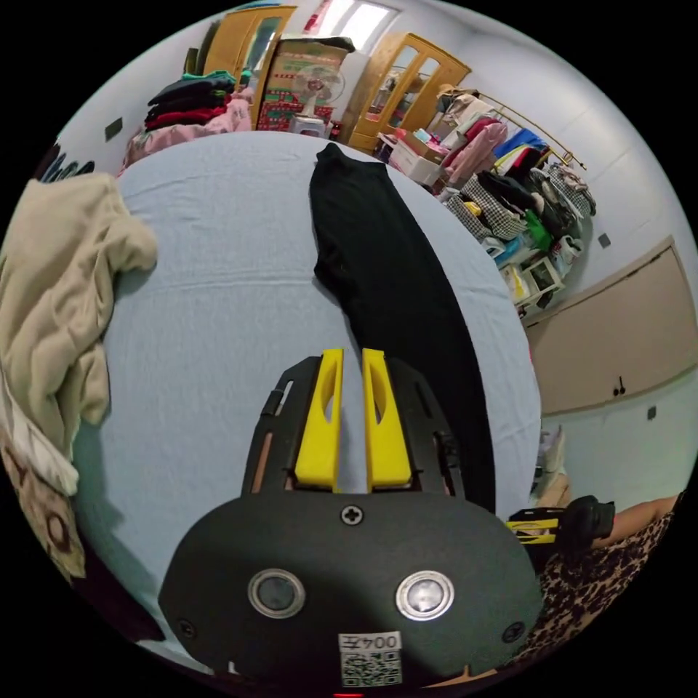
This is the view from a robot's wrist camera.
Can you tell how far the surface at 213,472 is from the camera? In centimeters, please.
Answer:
21.3 cm.
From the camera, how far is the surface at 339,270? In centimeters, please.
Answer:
35.4 cm.
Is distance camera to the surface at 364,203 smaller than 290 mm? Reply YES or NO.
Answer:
NO.
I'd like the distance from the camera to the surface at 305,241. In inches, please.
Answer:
14.5 in.
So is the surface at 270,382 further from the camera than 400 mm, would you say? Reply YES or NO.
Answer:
NO.
